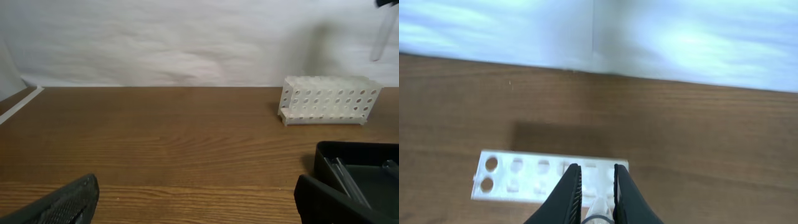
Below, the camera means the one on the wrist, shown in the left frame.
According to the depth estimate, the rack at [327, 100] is 426 millimetres from the camera.
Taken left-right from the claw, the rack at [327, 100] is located 260 millimetres to the right.
